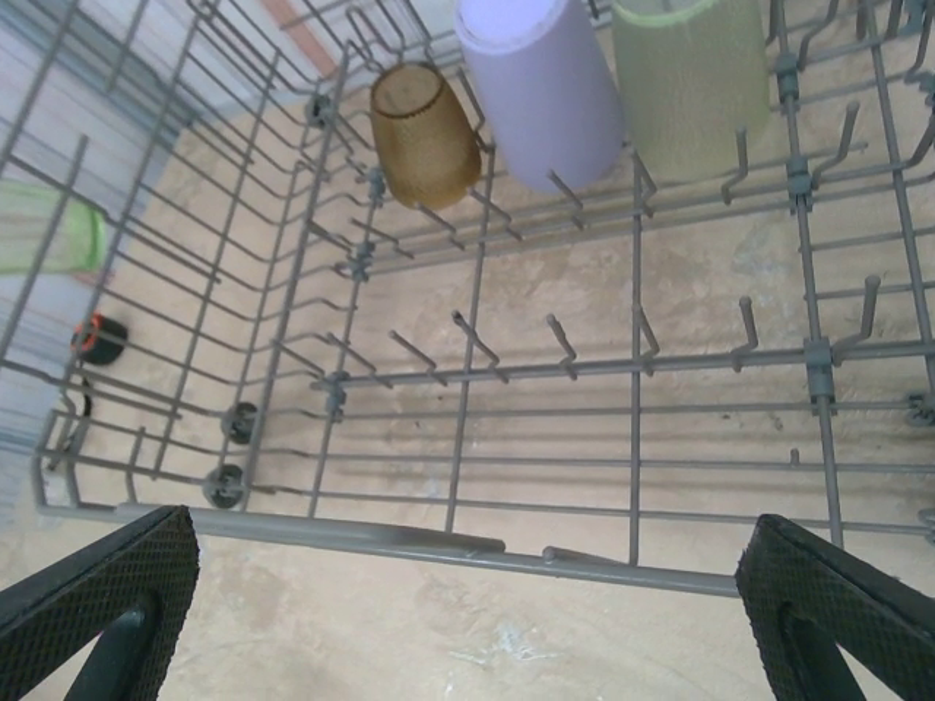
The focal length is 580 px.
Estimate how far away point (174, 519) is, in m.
0.09
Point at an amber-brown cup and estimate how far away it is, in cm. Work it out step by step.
Position in the image: (424, 135)
Edges: (400, 66), (446, 206)
Size in pixels = √((446 - 400)² + (206 - 66)²) = 147 px
Real size ≈ 9.6 cm
Depth = focal length · real size / size in pixels = 580 · 9.6 / 147 = 37.9 cm
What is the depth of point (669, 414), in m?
0.34
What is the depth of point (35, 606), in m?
0.06
